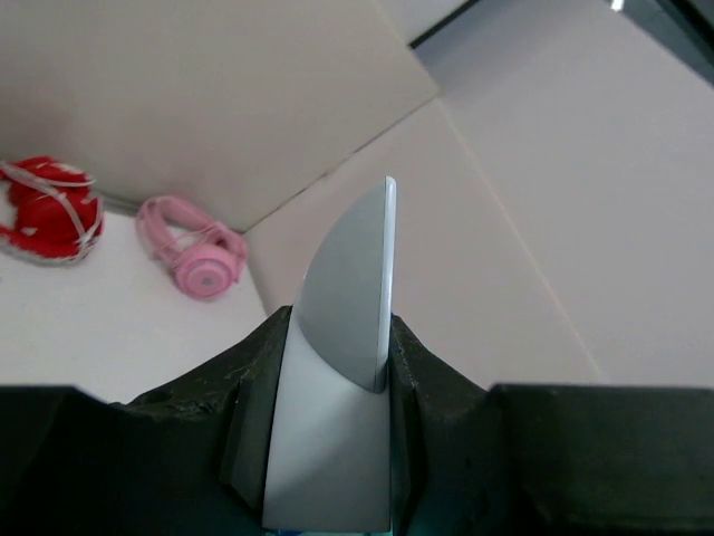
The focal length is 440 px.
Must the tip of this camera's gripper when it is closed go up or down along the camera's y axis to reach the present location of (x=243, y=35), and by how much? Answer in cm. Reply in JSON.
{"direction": "up", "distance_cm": 33.1}

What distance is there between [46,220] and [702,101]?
3.151 ft

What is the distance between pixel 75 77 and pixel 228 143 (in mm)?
254

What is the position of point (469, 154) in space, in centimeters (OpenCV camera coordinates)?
(21.3, -22.2, 83.0)

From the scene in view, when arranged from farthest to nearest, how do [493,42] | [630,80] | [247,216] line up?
[247,216] → [493,42] → [630,80]

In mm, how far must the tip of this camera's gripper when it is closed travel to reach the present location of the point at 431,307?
707

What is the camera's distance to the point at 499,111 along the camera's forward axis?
2.659ft

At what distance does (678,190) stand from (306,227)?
0.689 m

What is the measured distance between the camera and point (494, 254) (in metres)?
0.794

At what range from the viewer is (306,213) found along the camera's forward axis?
98.7cm

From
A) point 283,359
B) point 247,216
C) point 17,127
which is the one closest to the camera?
point 283,359

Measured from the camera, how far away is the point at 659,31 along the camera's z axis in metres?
2.405

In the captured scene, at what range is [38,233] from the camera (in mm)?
557

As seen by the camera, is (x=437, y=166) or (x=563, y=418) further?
(x=437, y=166)

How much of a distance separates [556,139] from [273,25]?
19.85 inches

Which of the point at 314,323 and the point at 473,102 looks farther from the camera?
the point at 473,102

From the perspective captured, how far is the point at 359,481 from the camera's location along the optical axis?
0.101m

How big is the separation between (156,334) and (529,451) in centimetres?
73.5

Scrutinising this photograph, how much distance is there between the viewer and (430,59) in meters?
0.880

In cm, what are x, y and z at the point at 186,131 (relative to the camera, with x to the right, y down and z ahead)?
(-27.2, -22.5, 69.8)

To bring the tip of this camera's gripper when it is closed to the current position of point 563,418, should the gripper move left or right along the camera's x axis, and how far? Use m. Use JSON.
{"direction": "right", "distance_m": 0.022}

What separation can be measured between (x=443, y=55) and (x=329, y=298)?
2.899 feet

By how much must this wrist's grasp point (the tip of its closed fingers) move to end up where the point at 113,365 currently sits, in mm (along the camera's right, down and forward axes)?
(-329, 112, 447)

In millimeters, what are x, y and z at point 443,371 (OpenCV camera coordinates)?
(19, 21, 95)

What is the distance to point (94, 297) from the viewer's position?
2.047 feet

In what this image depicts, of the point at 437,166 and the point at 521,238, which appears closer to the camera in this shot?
the point at 521,238

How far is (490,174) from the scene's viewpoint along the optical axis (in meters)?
0.810
